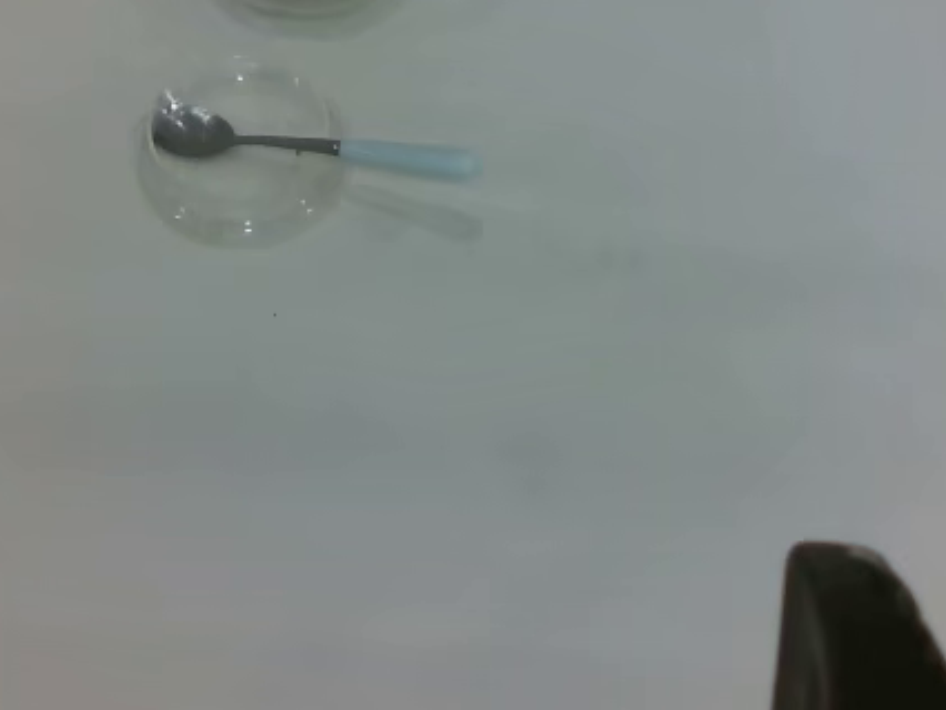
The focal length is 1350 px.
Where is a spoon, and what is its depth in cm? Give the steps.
Pixel: (188, 132)
Opposite edges: (151, 120), (462, 179)
Apparent span = √((462 - 151)² + (179 - 120)²) = 317 px
Actual span ≈ 13.1 cm
Depth = focal length · actual span / apparent span = 1350 · 13.1 / 317 = 55.8 cm
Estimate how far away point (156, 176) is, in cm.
55.4
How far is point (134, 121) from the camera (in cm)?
56.9
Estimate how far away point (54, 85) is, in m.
0.578
